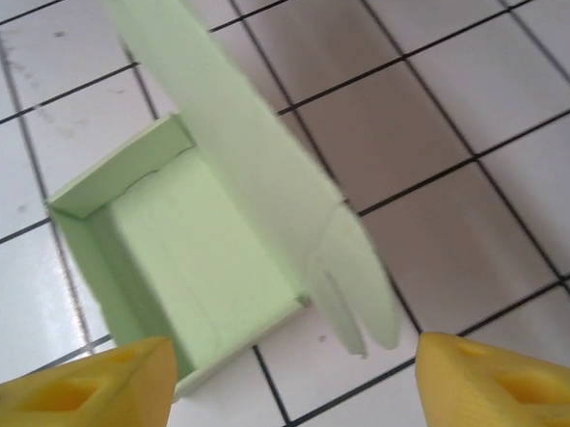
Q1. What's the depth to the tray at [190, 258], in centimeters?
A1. 26.6 cm

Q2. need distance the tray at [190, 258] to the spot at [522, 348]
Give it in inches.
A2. 8.8 in

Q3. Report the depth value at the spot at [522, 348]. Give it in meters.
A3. 0.238 m

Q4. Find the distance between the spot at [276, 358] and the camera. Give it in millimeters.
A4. 245 mm

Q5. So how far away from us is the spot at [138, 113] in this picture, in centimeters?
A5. 30.4 cm

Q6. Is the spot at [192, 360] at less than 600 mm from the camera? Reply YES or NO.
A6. YES

